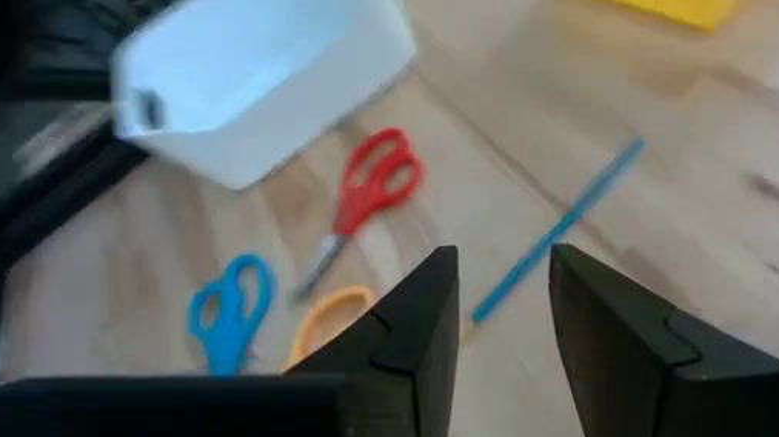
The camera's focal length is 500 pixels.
Question for the scene: gripper goes 13 in ahead in its facing direction — is the scissors at <227, 336> still beyond it? Reply YES or NO.
=> NO
Determine the lateral and vertical displacement of the end effector required to align it with the scissors at <227, 336> in the gripper's frame. [inches] No need to be exact.
=> 6 in to the left, 5 in down
